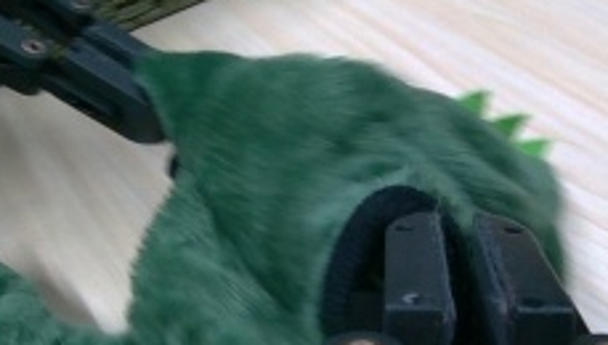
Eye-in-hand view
Seen from the camera, the spot at pixel (75,96) lies at a depth of 21.8 centimetres.
The z-distance from the camera to the spot at pixel (78,94) is 21.5 centimetres.
The distance between the lens and the spot at pixel (1,59) is 20.3 centimetres.
Looking at the spot at pixel (120,240) and the spot at pixel (407,38), the one further back is the spot at pixel (407,38).
The spot at pixel (67,115) lies at roughly 32.6 centimetres from the camera.
Seen from the camera, the spot at pixel (43,99) lies at a depth of 33.9 centimetres.
From the spot at pixel (67,115) to the spot at pixel (75,96) it is 11.7 centimetres.
The estimated distance from the spot at pixel (43,99) to the spot at pixel (120,240) is 11.9 centimetres.
